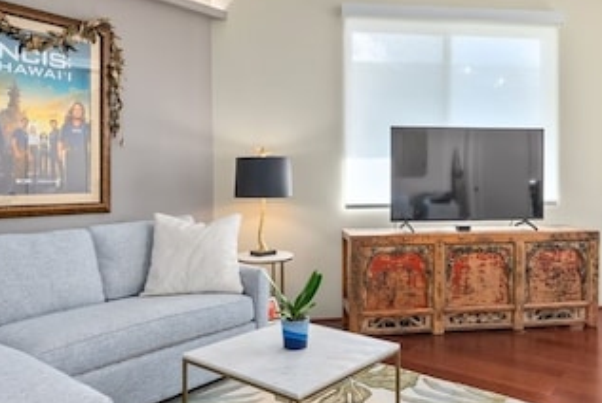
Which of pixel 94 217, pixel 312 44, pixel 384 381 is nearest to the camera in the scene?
pixel 384 381

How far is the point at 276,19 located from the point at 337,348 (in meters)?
2.76

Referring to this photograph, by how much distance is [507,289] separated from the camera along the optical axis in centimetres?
368

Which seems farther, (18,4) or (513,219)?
(513,219)

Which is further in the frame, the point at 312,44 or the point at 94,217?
the point at 312,44

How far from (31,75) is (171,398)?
6.30ft

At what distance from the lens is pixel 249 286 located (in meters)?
3.01

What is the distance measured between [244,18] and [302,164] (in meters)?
1.20

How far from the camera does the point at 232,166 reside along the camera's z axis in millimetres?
3990

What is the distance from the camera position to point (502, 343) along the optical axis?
11.3 ft

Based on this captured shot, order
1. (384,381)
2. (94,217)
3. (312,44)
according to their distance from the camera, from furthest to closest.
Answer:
(312,44) > (94,217) > (384,381)

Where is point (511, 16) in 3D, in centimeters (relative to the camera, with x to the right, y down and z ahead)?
(172, -151, 405)

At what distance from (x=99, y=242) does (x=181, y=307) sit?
702 mm

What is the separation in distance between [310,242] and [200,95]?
4.50 ft

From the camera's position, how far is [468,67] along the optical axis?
161 inches

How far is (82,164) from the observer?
3251 mm

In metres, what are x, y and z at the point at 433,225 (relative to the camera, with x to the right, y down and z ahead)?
(1.07, 0.19, 4.03)

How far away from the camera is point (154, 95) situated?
11.9ft

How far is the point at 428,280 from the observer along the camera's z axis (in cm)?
363

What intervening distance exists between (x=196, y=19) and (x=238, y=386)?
2.57 metres

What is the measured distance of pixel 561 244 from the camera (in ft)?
12.1

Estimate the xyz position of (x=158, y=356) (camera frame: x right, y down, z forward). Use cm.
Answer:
(-66, 73, 252)
